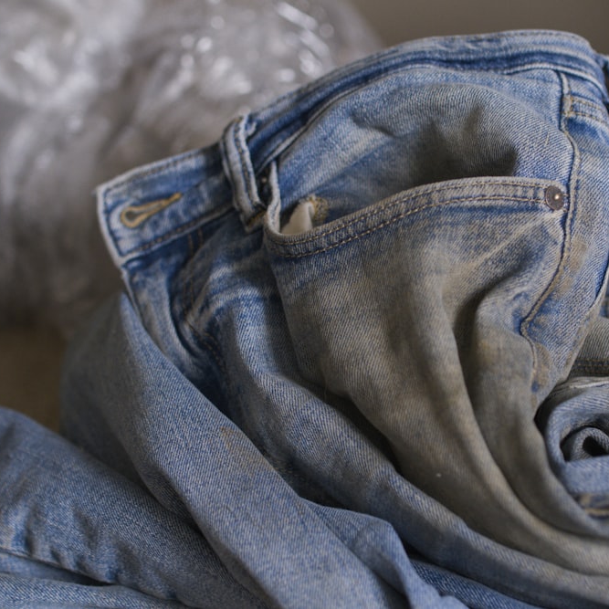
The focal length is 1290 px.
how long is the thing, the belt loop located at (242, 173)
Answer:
2.1 in
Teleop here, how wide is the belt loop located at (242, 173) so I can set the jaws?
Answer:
0.5 in
